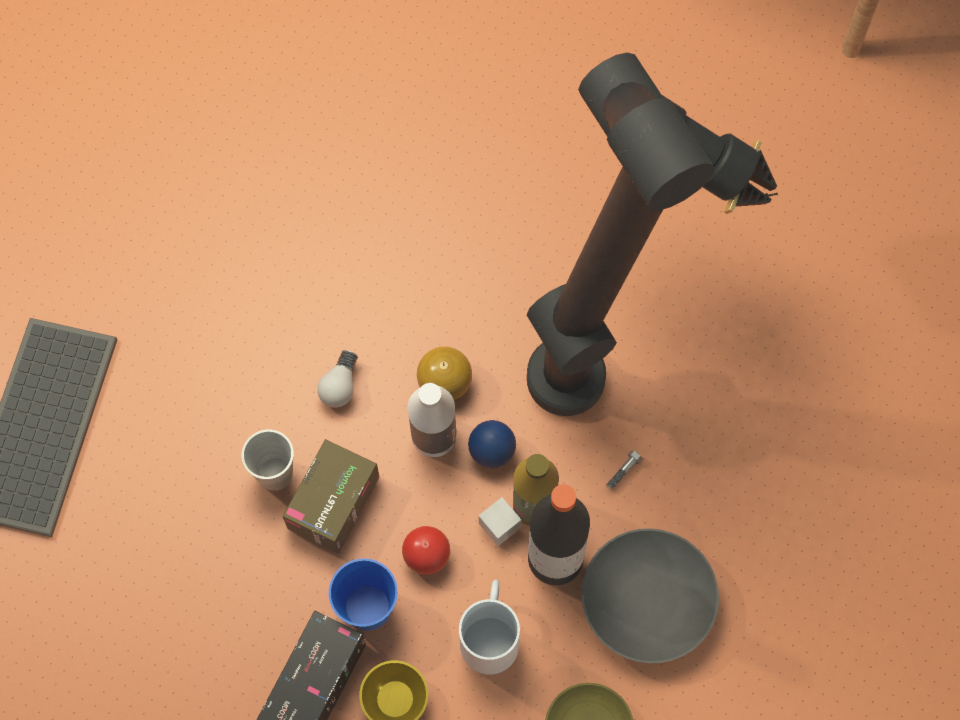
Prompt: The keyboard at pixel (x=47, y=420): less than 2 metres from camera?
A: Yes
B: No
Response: B

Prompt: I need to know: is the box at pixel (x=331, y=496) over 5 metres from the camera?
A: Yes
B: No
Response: B

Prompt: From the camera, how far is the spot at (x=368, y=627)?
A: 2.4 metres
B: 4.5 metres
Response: A

